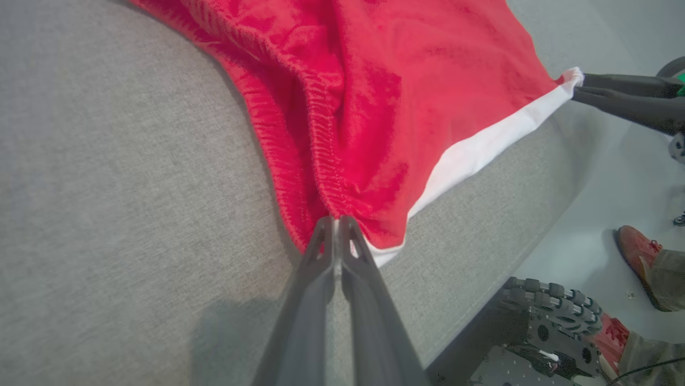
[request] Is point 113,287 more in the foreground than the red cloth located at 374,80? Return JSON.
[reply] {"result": true}
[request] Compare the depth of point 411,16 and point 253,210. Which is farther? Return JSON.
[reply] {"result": "point 411,16"}
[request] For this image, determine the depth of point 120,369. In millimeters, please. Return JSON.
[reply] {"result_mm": 94}
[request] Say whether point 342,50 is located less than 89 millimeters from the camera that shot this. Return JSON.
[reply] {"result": false}
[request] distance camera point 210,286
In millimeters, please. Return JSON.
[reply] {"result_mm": 112}
